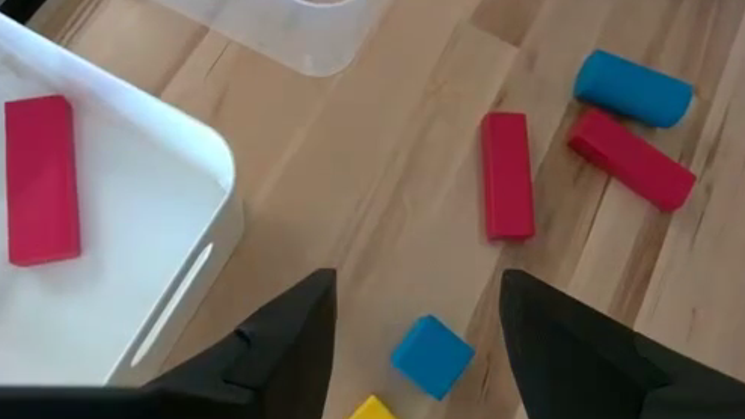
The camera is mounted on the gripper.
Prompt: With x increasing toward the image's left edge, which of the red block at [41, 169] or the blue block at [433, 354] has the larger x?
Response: the red block

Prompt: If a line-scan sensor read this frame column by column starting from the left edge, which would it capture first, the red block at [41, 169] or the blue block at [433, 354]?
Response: the red block

